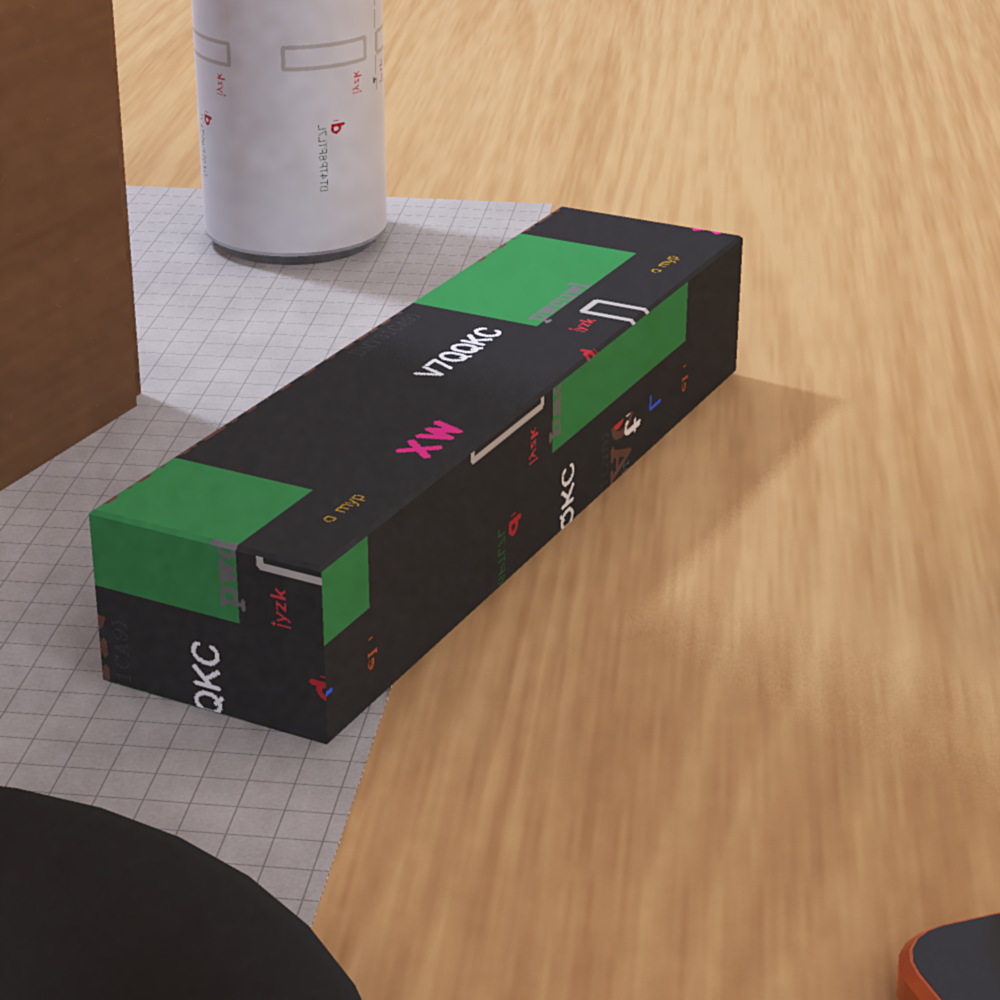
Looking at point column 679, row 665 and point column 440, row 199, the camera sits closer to point column 679, row 665.
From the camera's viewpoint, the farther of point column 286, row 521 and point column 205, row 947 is point column 286, row 521.
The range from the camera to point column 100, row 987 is 13 inches.
